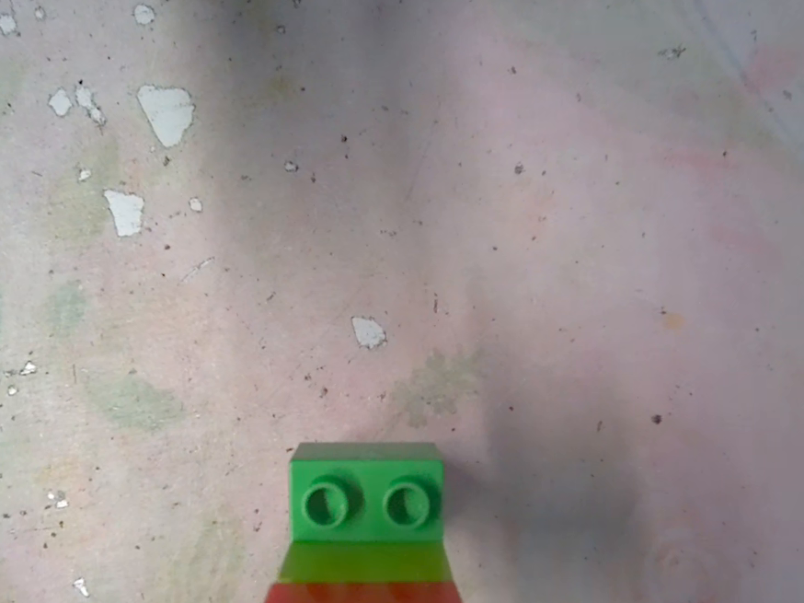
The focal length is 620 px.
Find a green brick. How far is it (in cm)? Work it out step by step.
Position in the image: (368, 491)
Edge pixels: (291, 493), (442, 493)
Apparent size = 442 - 291 = 151 px
True size ≈ 2.7 cm
Depth = focal length × true size / apparent size = 620 × 2.7 / 151 = 11.1 cm
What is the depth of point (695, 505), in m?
0.229
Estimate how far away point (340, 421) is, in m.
0.228
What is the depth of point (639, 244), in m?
0.224
